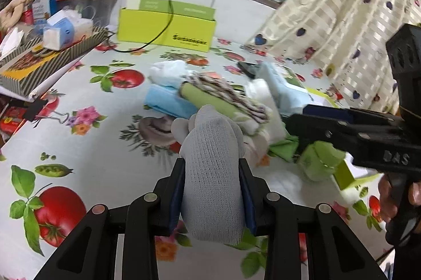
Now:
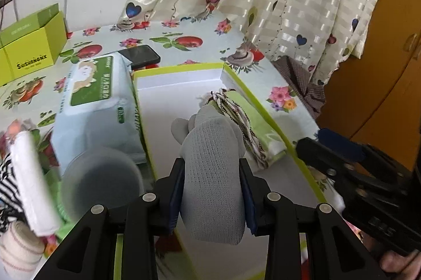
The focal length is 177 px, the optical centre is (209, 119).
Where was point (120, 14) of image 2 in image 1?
[248, 38]
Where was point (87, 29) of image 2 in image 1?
[220, 38]
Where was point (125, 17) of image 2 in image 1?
[252, 43]
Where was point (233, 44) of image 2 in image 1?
[324, 86]
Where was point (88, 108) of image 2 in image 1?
[297, 88]
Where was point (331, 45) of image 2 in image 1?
[375, 103]
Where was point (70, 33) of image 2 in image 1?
hidden
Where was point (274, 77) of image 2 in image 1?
hidden
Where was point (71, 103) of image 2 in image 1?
[287, 82]
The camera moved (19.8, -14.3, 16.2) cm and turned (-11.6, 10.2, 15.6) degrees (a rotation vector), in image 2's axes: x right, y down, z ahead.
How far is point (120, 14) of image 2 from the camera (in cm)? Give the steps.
Same point in image 1: (248, 38)
Lens distortion: too large to triangulate
Estimated depth ≈ 39.8 cm
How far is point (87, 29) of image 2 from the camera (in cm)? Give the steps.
Same point in image 1: (220, 38)
Lens distortion: too large to triangulate
Estimated depth ≈ 38.2 cm
